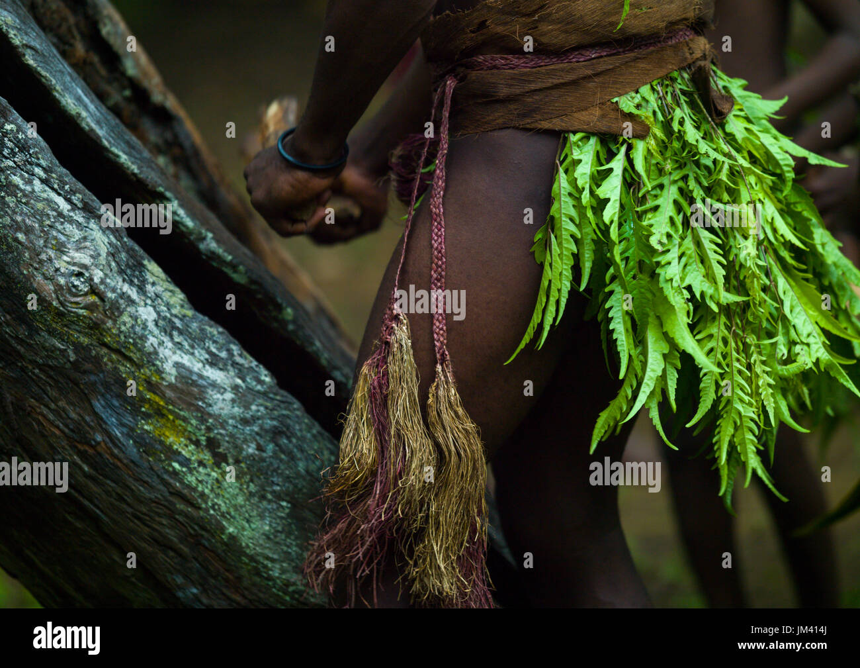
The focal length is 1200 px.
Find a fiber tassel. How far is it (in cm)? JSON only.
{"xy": [378, 468], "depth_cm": 113.5}
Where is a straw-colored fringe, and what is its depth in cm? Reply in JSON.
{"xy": [407, 486], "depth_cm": 111.5}
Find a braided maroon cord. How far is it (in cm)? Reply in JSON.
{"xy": [440, 232], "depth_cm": 113.0}
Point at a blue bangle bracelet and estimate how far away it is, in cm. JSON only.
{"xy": [306, 164], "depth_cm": 123.9}
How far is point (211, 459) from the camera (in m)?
1.266
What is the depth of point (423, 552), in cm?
114.2
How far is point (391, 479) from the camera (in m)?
1.122
